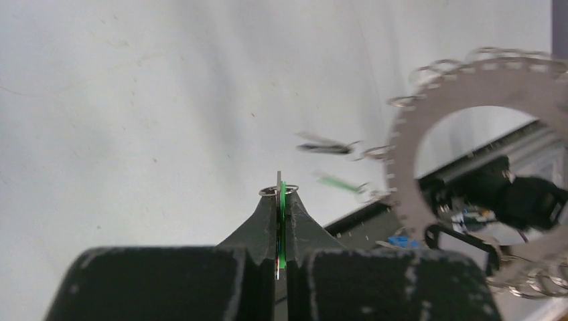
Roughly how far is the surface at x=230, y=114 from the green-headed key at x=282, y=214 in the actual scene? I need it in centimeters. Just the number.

28.9

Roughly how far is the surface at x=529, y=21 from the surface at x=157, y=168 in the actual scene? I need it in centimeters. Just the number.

70.6

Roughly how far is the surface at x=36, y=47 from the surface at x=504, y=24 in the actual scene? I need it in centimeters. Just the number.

70.8

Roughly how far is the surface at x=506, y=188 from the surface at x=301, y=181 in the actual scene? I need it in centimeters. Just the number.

35.6

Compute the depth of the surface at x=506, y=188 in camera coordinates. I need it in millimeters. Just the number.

486

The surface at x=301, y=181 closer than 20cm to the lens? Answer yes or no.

no

